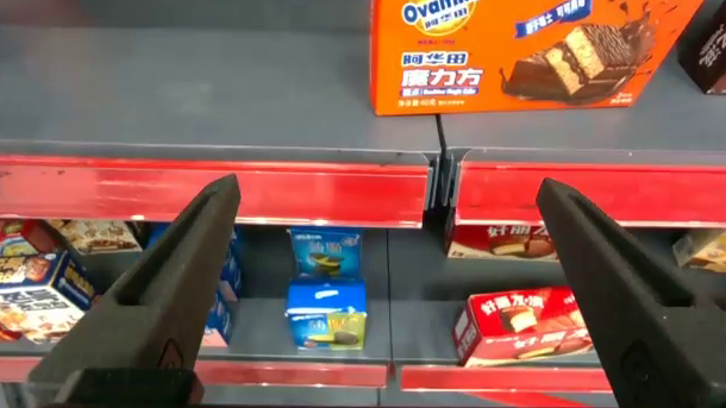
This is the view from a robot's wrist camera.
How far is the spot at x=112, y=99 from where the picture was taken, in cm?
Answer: Roughly 26.3 cm.
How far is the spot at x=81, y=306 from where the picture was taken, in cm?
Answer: Roughly 50.5 cm.
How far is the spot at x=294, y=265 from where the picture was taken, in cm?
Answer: Roughly 65.0 cm.
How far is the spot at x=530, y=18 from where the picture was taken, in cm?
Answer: Roughly 21.4 cm.
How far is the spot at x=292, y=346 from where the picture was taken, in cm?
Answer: Roughly 56.6 cm.
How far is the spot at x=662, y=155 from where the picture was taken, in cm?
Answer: Roughly 23.8 cm.
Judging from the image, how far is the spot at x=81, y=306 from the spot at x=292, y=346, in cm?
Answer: Roughly 28.1 cm.
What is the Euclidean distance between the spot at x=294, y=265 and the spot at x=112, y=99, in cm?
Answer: Roughly 42.8 cm.
